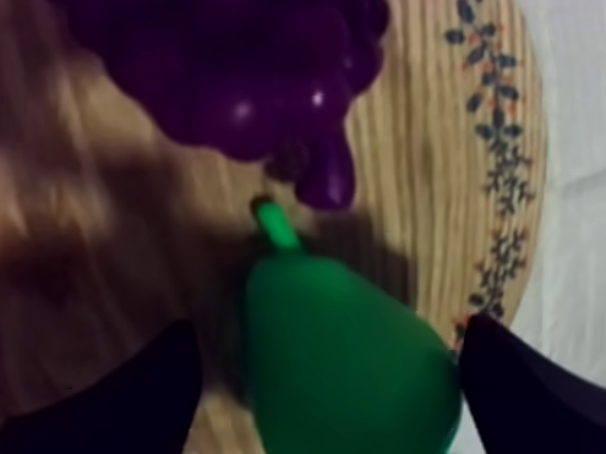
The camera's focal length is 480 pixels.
Depth to the grapes at pixel [247, 60], please. Give it in cm. Just the number. 8.8
Depth to the surface at [233, 56], please. Give it in cm. Just the number. 8.7
Depth to the surface at [356, 218], please. Give it in cm. Just the number. 15.8
